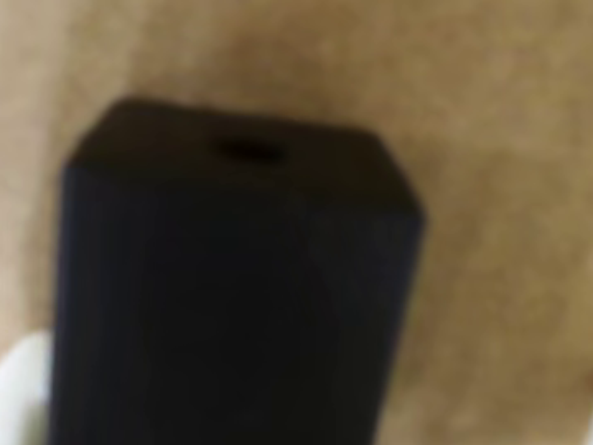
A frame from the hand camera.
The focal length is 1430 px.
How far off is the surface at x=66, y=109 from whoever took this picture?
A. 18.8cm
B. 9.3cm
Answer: B
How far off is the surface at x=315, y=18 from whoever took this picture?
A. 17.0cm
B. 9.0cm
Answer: B
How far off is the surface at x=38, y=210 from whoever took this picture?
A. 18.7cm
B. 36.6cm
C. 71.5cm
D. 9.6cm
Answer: D
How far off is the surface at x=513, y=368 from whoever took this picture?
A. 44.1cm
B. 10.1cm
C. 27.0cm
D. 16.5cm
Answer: B
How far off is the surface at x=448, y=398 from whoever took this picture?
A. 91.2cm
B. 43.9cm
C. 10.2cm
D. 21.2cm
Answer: C
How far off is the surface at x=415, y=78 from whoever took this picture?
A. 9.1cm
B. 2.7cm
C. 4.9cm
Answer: A
